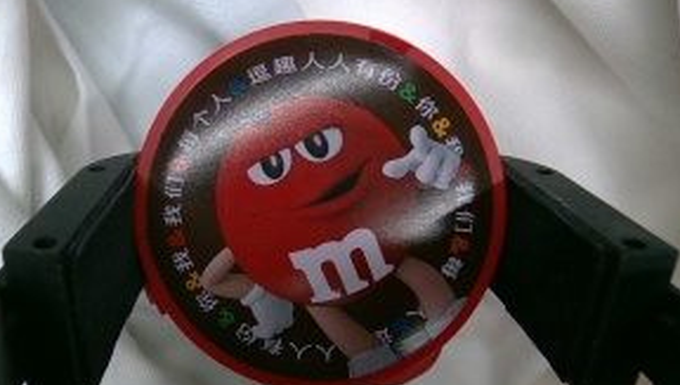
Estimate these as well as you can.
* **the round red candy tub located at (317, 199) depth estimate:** 0.089 metres
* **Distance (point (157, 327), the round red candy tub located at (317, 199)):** 0.052 metres
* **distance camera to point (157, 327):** 0.111 metres
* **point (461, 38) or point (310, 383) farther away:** point (461, 38)
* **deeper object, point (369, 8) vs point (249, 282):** point (369, 8)
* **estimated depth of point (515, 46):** 0.166 metres
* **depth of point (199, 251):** 0.087 metres
